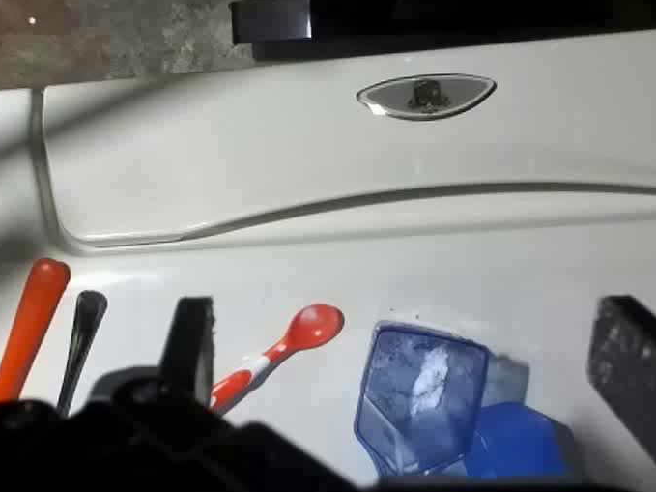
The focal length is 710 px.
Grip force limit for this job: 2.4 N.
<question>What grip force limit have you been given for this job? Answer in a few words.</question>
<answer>2.4 N</answer>
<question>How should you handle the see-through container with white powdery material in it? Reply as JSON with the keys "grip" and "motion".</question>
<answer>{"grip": "gentle but secure, without squeezing hard", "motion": "slow and steady, avoiding tipping so nothing spills"}</answer>
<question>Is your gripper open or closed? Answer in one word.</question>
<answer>Open</answer>
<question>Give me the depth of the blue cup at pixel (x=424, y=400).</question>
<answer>42.4 centimeters</answer>
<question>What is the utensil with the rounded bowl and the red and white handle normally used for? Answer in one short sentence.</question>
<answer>It is a spoon, normally used for scooping, stirring or eating food.</answer>
